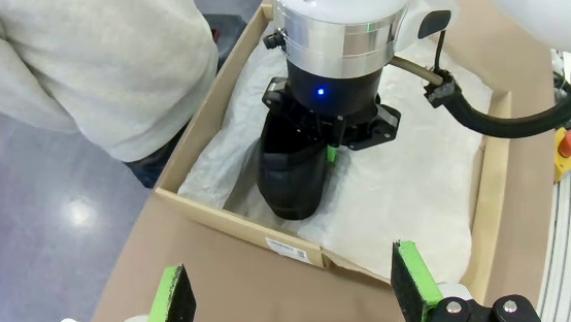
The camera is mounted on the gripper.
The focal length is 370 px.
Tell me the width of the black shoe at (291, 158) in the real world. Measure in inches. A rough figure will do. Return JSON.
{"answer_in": 3}
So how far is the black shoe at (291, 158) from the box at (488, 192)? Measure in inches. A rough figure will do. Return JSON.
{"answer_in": 12}
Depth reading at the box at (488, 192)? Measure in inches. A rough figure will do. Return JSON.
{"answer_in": 18}
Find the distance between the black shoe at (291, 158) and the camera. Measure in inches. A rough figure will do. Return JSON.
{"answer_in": 14}
